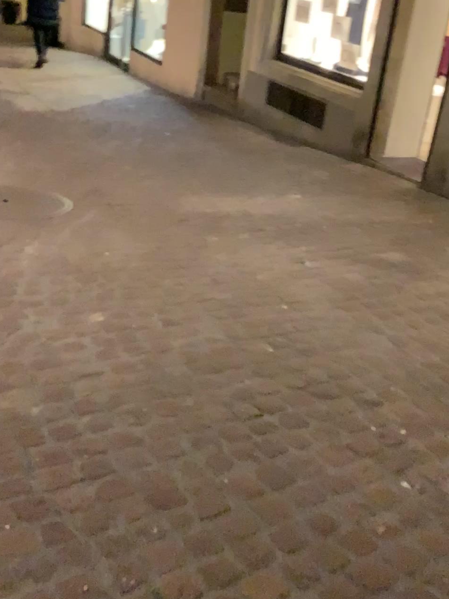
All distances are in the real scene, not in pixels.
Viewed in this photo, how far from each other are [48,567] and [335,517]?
74cm

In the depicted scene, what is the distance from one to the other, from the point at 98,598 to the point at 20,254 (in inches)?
83.3

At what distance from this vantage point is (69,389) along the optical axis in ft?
8.00

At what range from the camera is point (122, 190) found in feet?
15.4

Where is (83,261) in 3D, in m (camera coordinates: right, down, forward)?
(-0.64, -0.17, 3.50)

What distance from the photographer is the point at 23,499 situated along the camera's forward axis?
1.94 metres

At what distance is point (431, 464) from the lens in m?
2.29

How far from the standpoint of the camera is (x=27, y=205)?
4.22 metres

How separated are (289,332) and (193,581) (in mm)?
1419

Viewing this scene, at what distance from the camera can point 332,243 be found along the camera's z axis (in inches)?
164

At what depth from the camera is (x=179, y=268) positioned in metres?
3.56

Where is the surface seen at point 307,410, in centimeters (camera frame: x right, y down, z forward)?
(27, 37, 249)

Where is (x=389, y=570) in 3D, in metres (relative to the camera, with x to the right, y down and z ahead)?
(0.40, 0.65, 1.84)

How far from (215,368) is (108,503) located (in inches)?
32.1

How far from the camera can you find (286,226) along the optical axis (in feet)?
14.4

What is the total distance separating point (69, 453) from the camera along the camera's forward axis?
7.00 ft
